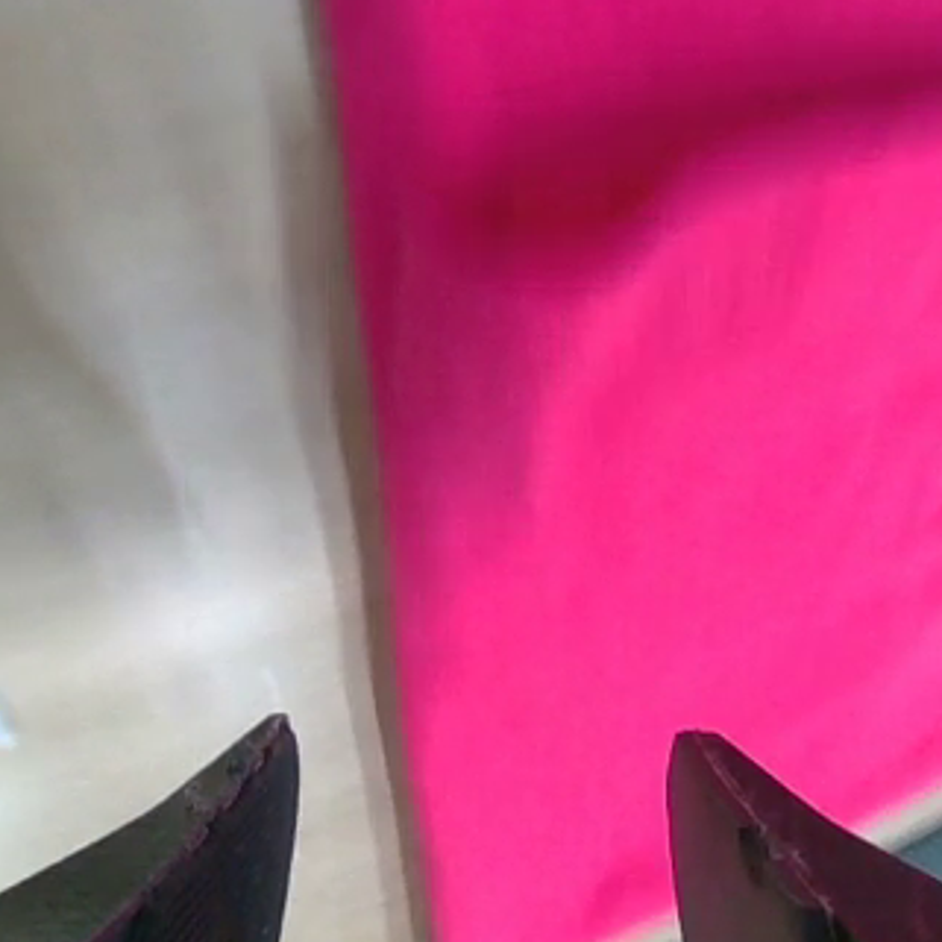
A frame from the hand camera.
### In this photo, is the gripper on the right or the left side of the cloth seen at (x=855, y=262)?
Left.

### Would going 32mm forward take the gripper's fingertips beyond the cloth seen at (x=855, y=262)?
No.

